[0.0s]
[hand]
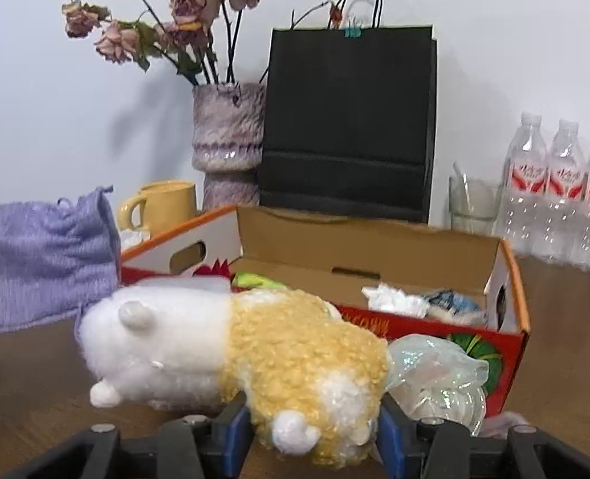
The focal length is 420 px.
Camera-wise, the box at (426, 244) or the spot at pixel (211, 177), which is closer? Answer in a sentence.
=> Comparing the box at (426, 244) with the spot at pixel (211, 177), the nearer to the camera is the box at (426, 244).
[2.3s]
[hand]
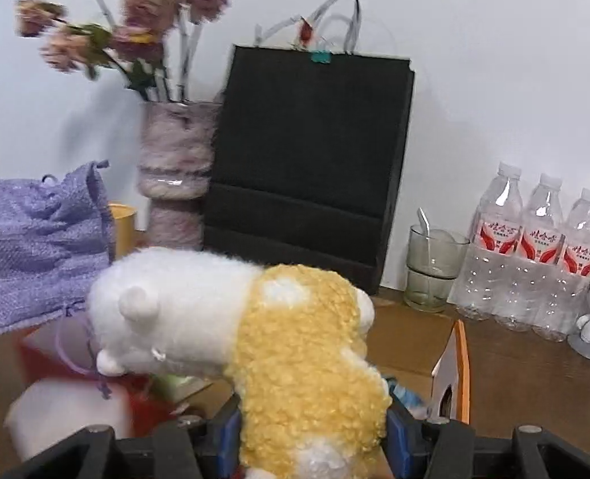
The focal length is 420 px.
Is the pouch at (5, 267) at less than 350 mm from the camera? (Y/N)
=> Y
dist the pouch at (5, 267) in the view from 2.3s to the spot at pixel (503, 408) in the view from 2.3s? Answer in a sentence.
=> The distance separating the pouch at (5, 267) in the view from 2.3s and the spot at pixel (503, 408) in the view from 2.3s is roughly 433 mm.
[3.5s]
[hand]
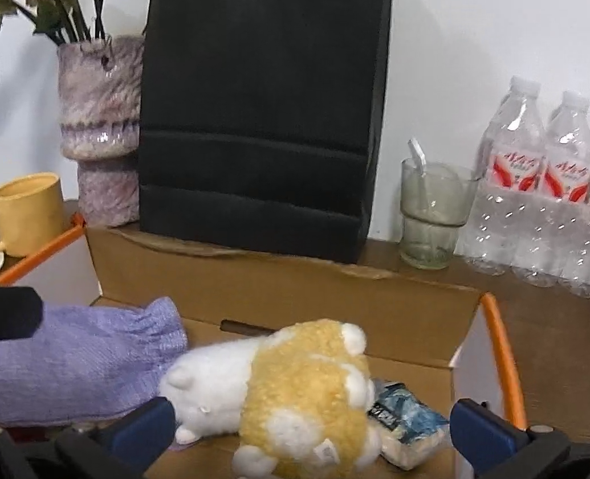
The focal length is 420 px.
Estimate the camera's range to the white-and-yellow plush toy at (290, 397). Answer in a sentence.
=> Looking through the camera, the white-and-yellow plush toy at (290, 397) is about 158 mm away.
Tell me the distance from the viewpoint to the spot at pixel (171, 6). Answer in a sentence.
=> From the viewpoint of this photo, the spot at pixel (171, 6) is 389 mm away.
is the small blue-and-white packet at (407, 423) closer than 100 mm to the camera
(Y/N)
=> N
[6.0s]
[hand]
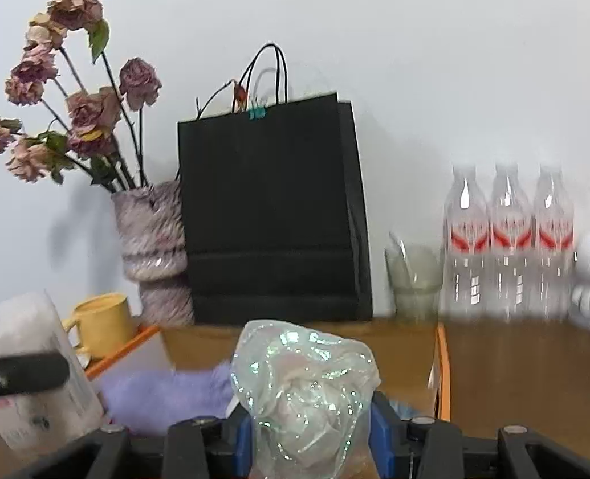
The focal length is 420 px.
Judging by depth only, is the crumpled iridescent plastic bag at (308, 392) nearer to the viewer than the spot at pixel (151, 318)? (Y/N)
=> Y
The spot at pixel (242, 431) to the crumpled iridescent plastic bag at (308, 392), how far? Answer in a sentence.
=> The actual distance between the spot at pixel (242, 431) and the crumpled iridescent plastic bag at (308, 392) is close to 29 mm.
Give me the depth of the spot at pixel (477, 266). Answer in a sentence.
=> From where the picture was taken, the spot at pixel (477, 266) is about 554 mm away.
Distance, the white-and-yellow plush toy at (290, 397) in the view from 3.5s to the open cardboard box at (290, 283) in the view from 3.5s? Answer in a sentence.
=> From the white-and-yellow plush toy at (290, 397) in the view from 3.5s to the open cardboard box at (290, 283) in the view from 3.5s it is 150 mm.
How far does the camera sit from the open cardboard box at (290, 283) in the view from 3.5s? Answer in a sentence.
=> From where the picture was taken, the open cardboard box at (290, 283) in the view from 3.5s is about 305 mm away.
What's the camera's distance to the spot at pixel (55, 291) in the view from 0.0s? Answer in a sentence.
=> The z-distance from the camera to the spot at pixel (55, 291) in the view from 0.0s is 210 mm.
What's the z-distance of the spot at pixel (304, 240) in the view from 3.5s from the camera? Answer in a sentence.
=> The distance from the camera to the spot at pixel (304, 240) in the view from 3.5s is 430 mm.
